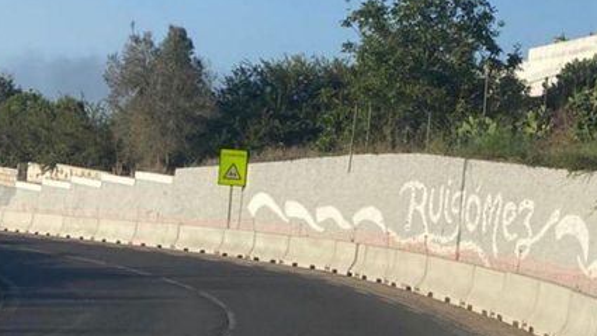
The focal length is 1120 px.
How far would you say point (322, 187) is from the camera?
41.9 metres

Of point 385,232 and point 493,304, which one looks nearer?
point 493,304

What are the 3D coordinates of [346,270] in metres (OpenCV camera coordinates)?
(1.36, 2.91, 31.81)

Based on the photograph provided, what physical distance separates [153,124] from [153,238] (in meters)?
18.0

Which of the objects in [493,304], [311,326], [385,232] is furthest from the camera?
[385,232]

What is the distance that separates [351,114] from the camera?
49636mm

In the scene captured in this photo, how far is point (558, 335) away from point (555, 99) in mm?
29925

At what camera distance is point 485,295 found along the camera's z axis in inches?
880

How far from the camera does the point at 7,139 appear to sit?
237 ft

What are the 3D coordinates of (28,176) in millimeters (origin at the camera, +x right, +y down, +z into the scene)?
(-16323, 519, 68264)

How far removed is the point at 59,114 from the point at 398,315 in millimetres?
51606

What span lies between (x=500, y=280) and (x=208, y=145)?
40.5 metres

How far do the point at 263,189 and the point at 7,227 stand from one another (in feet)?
47.3

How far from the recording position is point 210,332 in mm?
16623

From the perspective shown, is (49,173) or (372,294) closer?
(372,294)

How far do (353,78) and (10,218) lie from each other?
57.9 ft

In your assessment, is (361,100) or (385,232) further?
(361,100)

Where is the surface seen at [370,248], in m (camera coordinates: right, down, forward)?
(1.98, 2.21, 30.96)

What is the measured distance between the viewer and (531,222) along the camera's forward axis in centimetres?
2930

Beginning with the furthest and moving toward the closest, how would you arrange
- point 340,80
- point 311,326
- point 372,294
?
1. point 340,80
2. point 372,294
3. point 311,326

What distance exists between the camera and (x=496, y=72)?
4759 centimetres

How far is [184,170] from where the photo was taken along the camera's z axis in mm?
49187

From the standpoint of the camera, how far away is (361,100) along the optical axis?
46.5 meters
